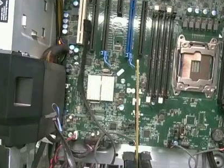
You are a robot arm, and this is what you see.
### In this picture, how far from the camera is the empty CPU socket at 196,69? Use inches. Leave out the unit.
14.2

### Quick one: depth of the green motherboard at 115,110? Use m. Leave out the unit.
0.371

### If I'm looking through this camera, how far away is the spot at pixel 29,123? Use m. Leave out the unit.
0.252

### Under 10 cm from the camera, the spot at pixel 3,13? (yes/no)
no

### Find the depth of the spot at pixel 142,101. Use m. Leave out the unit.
0.369

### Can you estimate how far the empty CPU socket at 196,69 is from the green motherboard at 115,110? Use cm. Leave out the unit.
15.6

